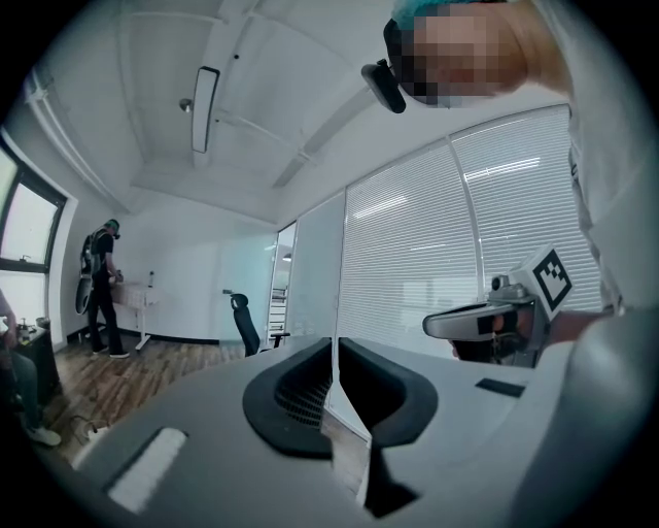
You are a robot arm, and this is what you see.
Q: Which one is farther, camera-wise: the spot at pixel (264, 335) or the spot at pixel (220, 308)? Format: JSON
A: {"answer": "spot at pixel (264, 335)"}
Q: Tell me how far into the scene the spot at pixel (425, 219) sits, measured from the camera. Use m. Format: JSON
A: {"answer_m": 0.95}
Q: Does the spot at pixel (243, 253) lie beyond 1 m of the camera? Format: JSON
A: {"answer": true}
Q: Under 2.7 m from the camera, the spot at pixel (319, 212)? Format: JSON
A: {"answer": true}
Q: How far into the scene is the spot at pixel (230, 269), counting from the camera, in m? Format: JSON
A: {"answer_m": 2.60}
